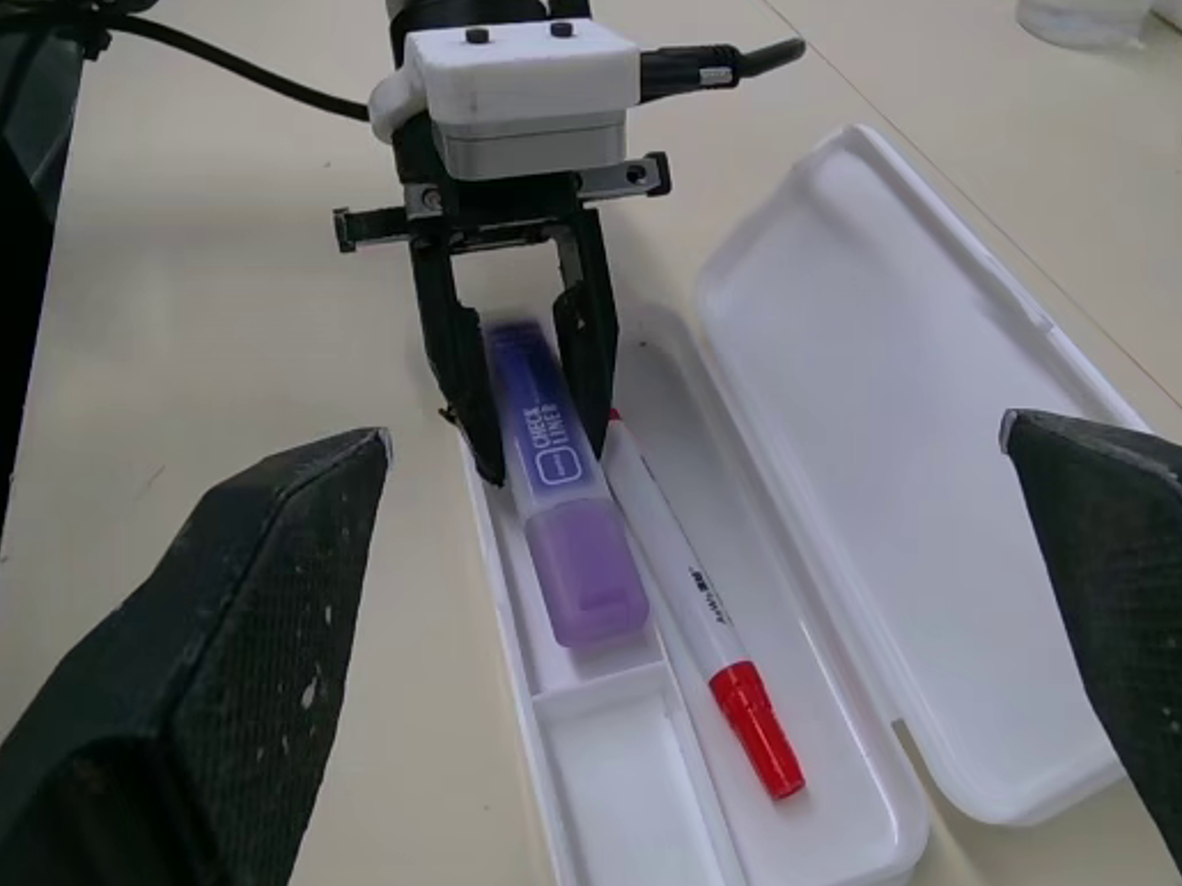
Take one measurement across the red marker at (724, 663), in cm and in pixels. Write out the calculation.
Actual size ≈ 12.3 cm
Edges: (608, 430), (791, 796)
Size in the image = √((791 − 608)² + (796 − 430)²) = 409 px
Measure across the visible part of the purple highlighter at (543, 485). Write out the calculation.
Actual size ≈ 2.6 cm
Edges: (512, 495), (598, 469)
Size in the image = √((598 − 512)² + (495 − 469)²) = 90 px
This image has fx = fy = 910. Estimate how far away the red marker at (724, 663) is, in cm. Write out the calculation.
Depth = focal length × actual size ÷ size in the image = 910 × 12.3 ÷ 409 = 27.4 cm
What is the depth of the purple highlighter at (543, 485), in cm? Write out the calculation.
Depth = focal length × actual size ÷ size in the image = 910 × 2.6 ÷ 90 = 26.3 cm
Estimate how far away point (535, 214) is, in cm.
26.0
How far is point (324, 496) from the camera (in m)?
0.08
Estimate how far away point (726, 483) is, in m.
0.29
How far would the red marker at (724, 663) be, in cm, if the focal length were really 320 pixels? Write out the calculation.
Depth = focal length × actual size ÷ size in the image = 320 × 12.3 ÷ 409 = 9.6 cm
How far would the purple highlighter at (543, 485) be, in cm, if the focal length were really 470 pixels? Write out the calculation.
Depth = focal length × actual size ÷ size in the image = 470 × 2.6 ÷ 90 = 13.6 cm
